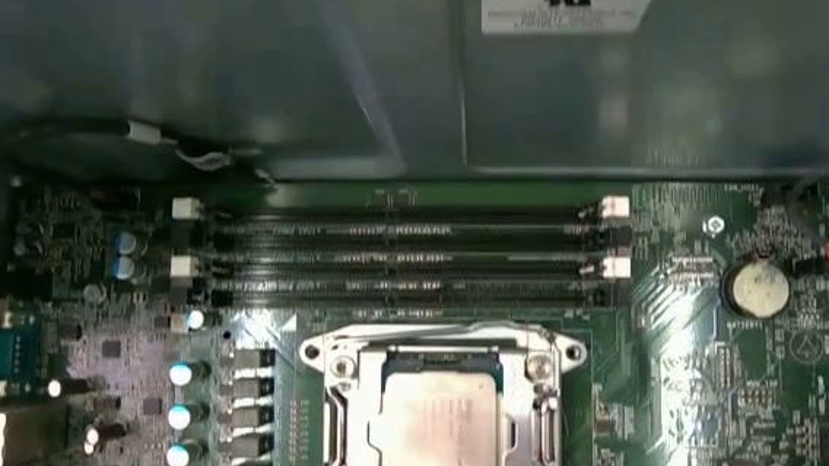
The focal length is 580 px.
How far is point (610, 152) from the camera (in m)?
0.188
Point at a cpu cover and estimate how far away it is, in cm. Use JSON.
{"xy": [339, 421], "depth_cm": 20.3}
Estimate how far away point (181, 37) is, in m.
0.118
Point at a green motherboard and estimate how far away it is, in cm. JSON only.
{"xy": [686, 415], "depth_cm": 20.7}
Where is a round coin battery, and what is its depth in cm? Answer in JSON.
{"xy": [758, 285], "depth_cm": 20.4}
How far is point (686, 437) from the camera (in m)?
0.206
